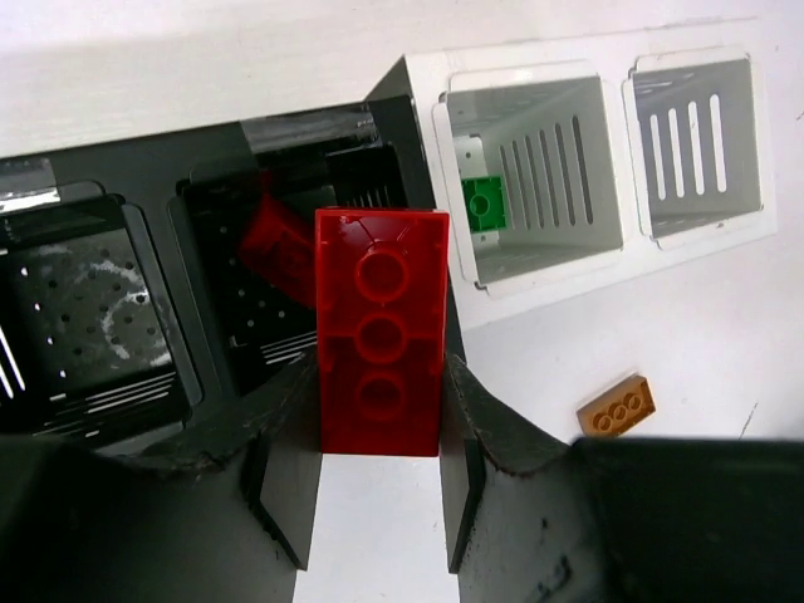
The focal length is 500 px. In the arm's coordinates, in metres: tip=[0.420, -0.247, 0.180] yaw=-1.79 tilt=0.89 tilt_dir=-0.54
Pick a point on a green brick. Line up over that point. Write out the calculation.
Green brick: at (484, 194)
Going straight down, the gripper lands at: (382, 361)
Error right in the picture: about 0.104 m
Error up in the picture: about 0.075 m
Picture right, in the arm's axes = (cos(yaw), sin(yaw)) = (cos(-1.79), sin(-1.79)) = (-0.217, -0.976)
Picture up, in the arm's axes = (-sin(yaw), cos(yaw)) = (0.976, -0.217)
Move = error right * picture right + error up * picture up = 0.104 * (-0.217, -0.976) + 0.075 * (0.976, -0.217) = (0.051, -0.118) m
New position = tip + move = (0.420, -0.247) + (0.051, -0.118) = (0.471, -0.365) m
Distance to move = sqrt(0.051^2 + (-0.118)^2) = 0.129 m
Already lined up (within 0.02 m)? 0.129 >= 0.02, so no
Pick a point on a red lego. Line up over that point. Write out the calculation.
Red lego: at (381, 258)
Going straight down, the gripper lands at: (382, 361)
Error right in the picture: about -0.010 m
Error up in the picture: about 0.030 m
Picture right, in the arm's axes = (cos(yaw), sin(yaw)) = (cos(-1.79), sin(-1.79)) = (-0.217, -0.976)
Picture up, in the arm's axes = (-sin(yaw), cos(yaw)) = (0.976, -0.217)
Move = error right * picture right + error up * picture up = -0.010 * (-0.217, -0.976) + 0.030 * (0.976, -0.217) = (0.031, 0.003) m
New position = tip + move = (0.420, -0.247) + (0.031, 0.003) = (0.451, -0.244) m
Distance to move = sqrt(0.031^2 + 0.003^2) = 0.031 m
Already lined up (within 0.02 m)? 0.031 >= 0.02, so no
